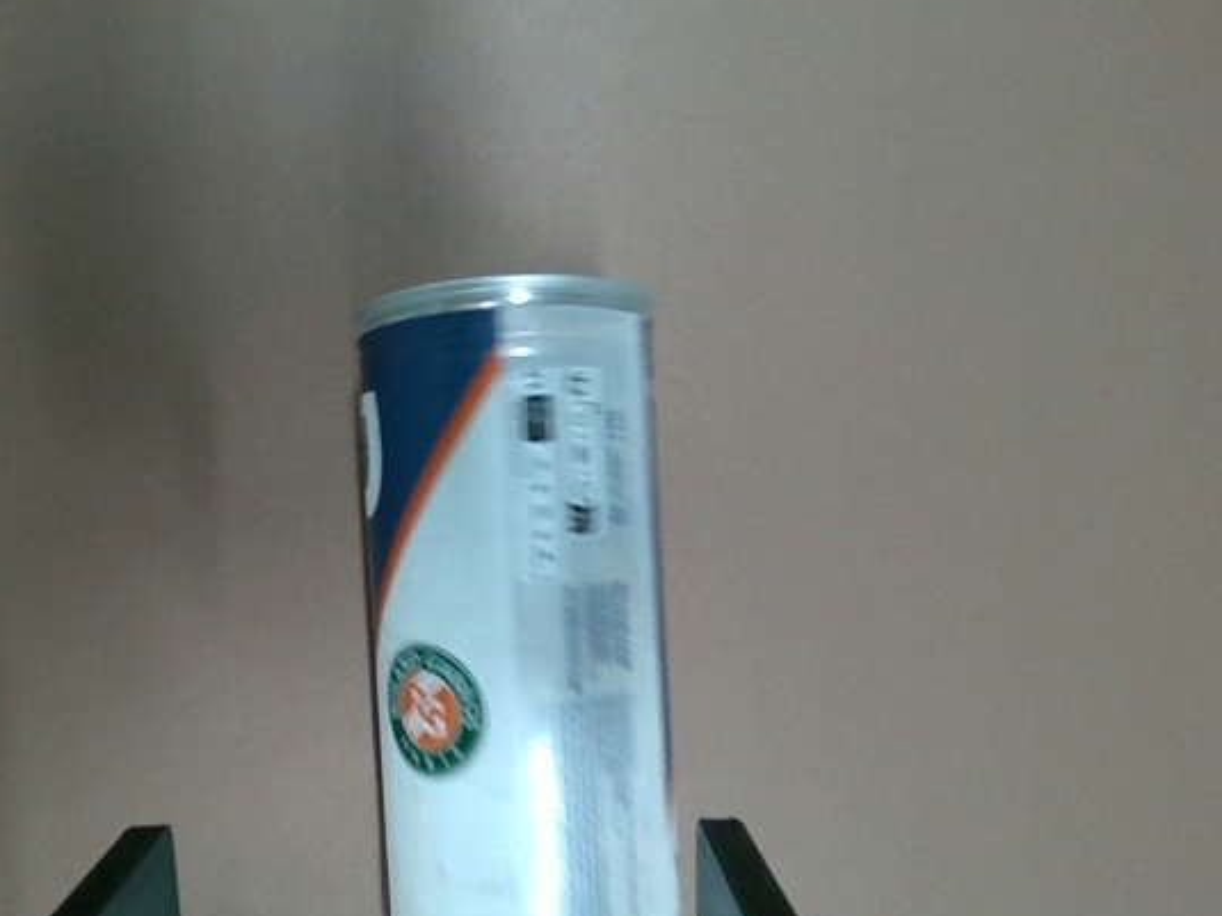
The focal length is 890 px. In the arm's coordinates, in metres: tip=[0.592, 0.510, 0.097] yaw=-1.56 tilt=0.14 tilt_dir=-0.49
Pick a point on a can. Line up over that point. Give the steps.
Can: pixel (517, 693)
Going straight down, the gripper lands at: (437, 803)
Offset right in the picture ~ 0.016 m
Offset up in the picture ~ 0.023 m
Picture right, in the arm's axes = (cos(yaw), sin(yaw)) = (cos(-1.56), sin(-1.56)) = (0.011, -1.000)
Picture up, in the arm's axes = (-sin(yaw), cos(yaw)) = (1.000, 0.011)
Move = offset right * picture right + offset up * picture up = 0.016 * (0.011, -1.000) + 0.023 * (1.000, 0.011) = (0.023, -0.016) m
Goal = tip + move = (0.592, 0.510) + (0.023, -0.016) = (0.615, 0.494) m
Distance to move = sqrt(0.023**2 + (-0.016)**2) = 0.028 m
Lined up already (within 0.02 m)? 0.028 >= 0.02, so no
